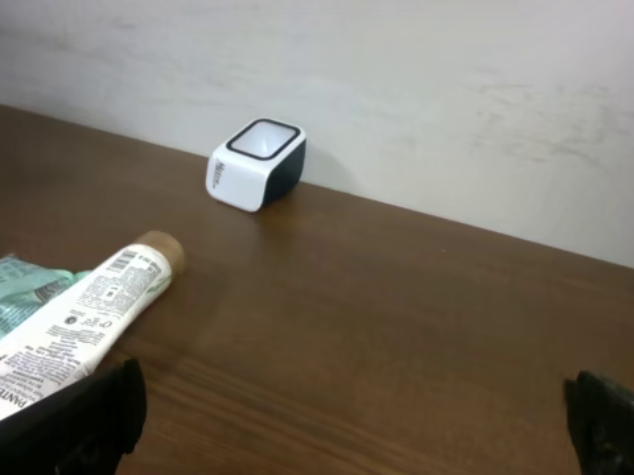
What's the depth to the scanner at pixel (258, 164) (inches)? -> 21.1 inches
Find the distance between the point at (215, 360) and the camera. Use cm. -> 33.3 centimeters
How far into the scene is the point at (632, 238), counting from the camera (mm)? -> 547 millimeters
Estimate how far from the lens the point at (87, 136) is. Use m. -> 0.717 meters
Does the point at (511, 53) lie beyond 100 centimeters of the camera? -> nope
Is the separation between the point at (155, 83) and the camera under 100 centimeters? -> yep
